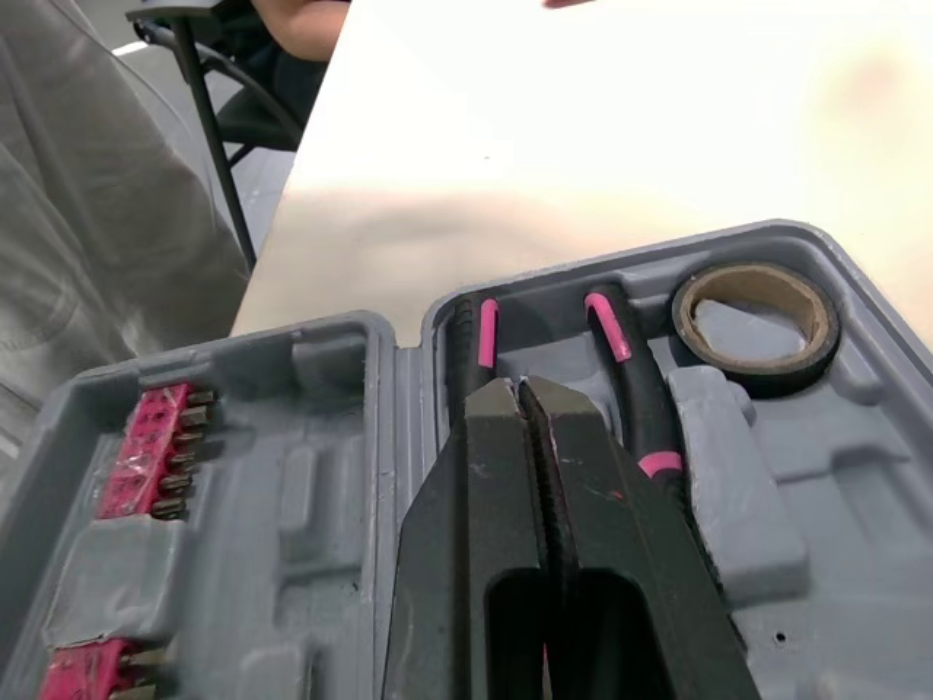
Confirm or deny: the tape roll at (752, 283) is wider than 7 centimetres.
No
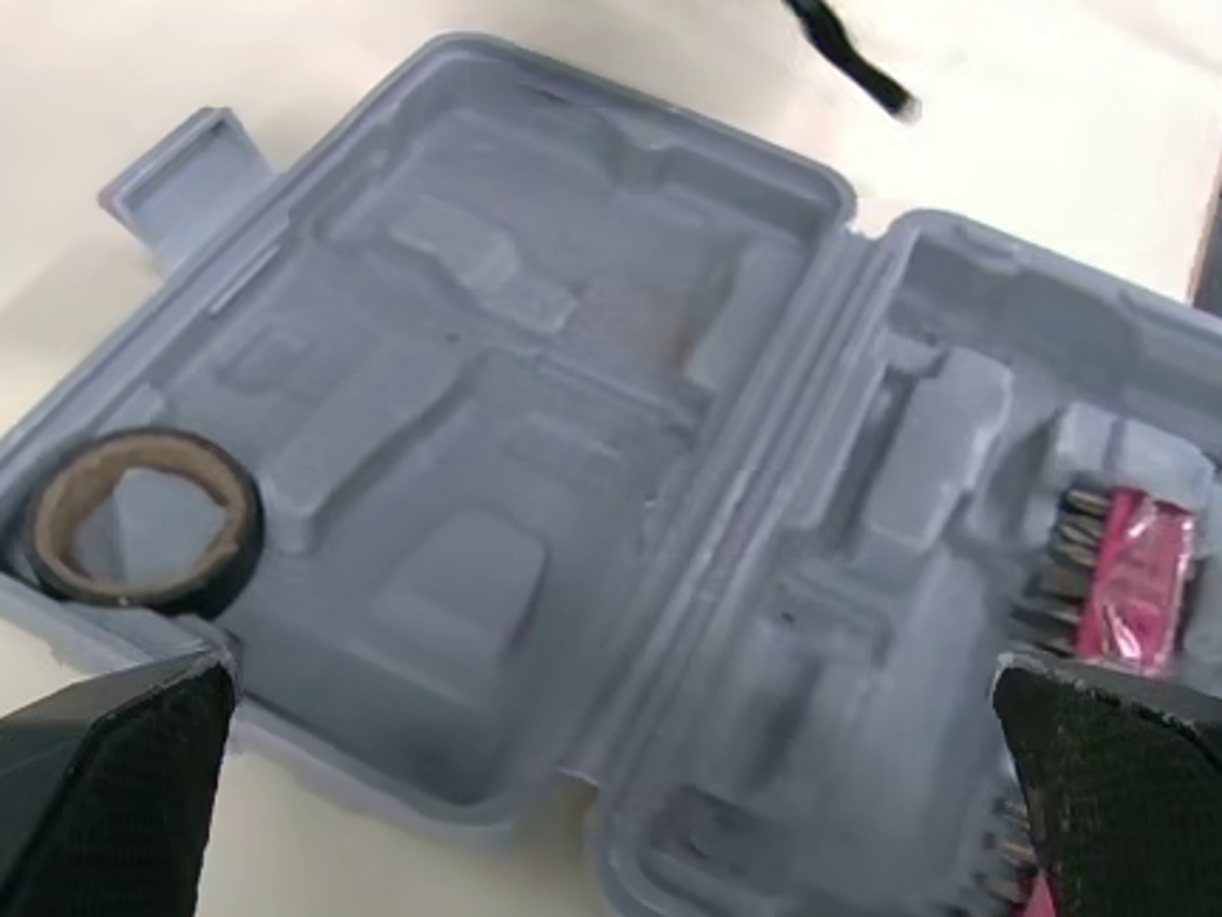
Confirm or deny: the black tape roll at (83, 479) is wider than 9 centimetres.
No
